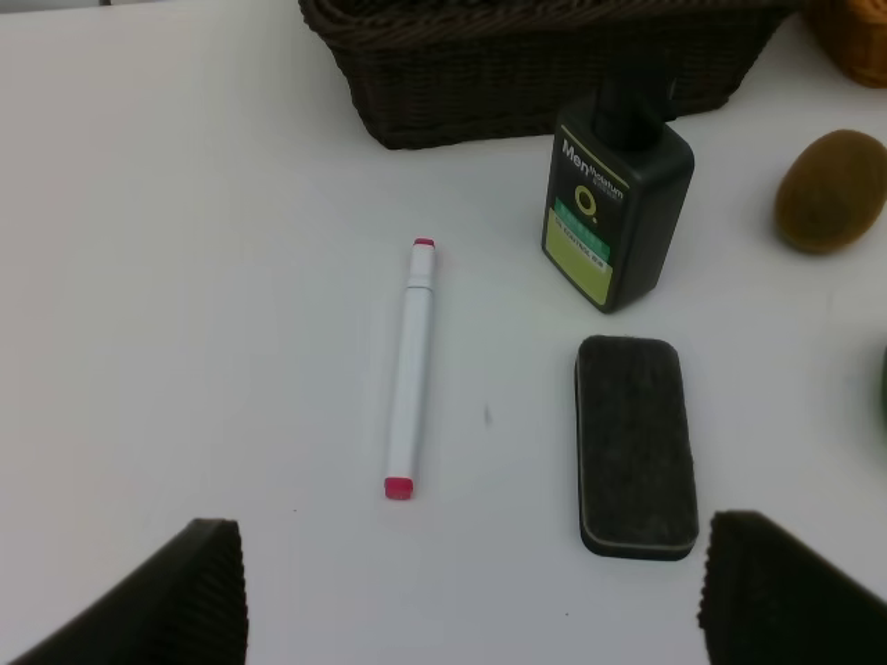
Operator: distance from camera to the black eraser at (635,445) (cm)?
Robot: 38.3 centimetres
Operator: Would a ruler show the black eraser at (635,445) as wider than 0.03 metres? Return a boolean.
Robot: true
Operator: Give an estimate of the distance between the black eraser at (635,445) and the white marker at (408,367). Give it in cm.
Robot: 11.7 centimetres
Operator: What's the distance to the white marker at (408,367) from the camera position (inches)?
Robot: 16.6 inches
